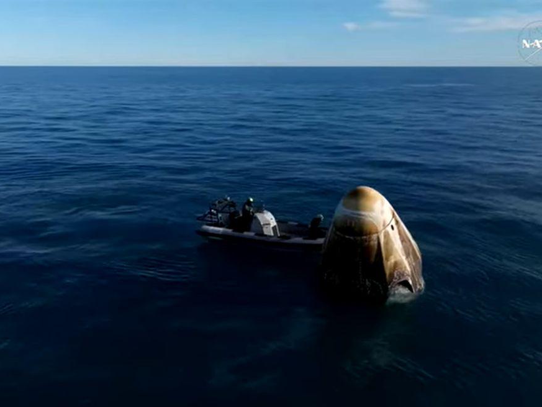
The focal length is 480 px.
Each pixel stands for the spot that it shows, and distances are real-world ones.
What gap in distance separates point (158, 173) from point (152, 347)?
3143 centimetres

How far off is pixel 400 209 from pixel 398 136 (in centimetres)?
3813

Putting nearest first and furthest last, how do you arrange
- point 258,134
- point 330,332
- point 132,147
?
point 330,332 → point 132,147 → point 258,134

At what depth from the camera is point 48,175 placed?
47.9m

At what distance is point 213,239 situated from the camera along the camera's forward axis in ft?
104

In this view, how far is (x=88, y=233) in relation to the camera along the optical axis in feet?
109

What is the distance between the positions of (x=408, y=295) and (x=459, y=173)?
99.8ft

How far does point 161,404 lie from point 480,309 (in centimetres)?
1660

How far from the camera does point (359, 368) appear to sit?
20.5 metres

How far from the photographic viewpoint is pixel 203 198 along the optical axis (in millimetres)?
42276

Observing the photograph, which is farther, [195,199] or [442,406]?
[195,199]

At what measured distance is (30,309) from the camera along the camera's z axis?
76.6ft

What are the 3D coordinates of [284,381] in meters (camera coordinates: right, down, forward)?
(0.50, 7.11, 19.39)

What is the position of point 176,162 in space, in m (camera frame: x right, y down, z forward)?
(-11.06, -4.79, 55.59)

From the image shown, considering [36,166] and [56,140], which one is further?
[56,140]

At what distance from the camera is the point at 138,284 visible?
86.7 feet

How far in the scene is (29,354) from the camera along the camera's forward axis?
19.9 meters

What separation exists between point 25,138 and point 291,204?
1875 inches

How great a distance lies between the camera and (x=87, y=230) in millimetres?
33668

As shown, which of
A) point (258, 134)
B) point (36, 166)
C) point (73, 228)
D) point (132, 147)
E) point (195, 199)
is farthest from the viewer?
point (258, 134)

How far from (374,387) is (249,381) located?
16.1 ft

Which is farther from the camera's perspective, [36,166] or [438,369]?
[36,166]

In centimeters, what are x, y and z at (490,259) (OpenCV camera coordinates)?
(1356, 347, 3107)
